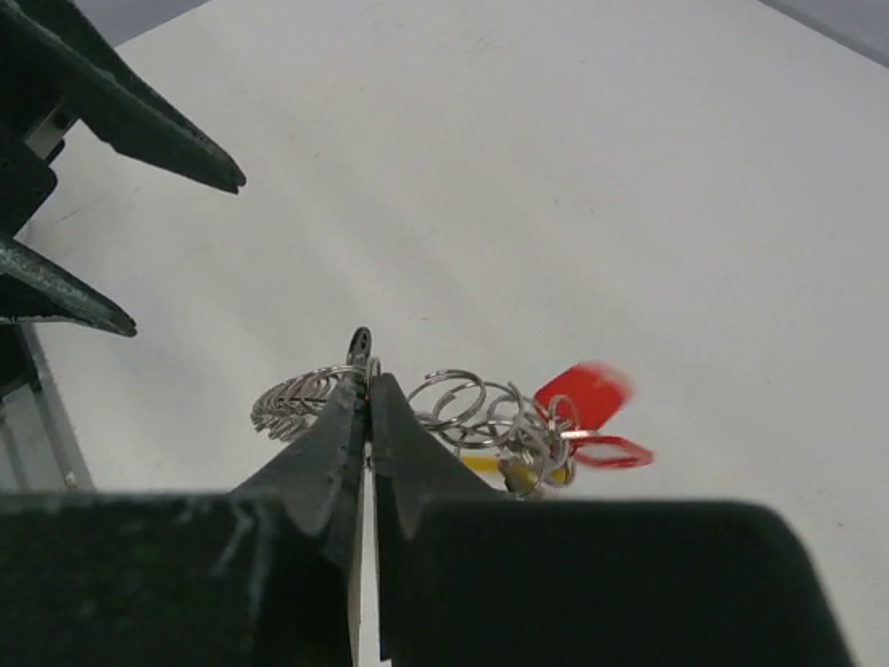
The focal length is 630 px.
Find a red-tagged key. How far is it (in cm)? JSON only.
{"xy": [596, 389], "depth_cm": 40.9}
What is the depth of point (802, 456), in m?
0.370
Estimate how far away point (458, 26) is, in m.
0.622
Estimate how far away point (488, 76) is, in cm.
57.8
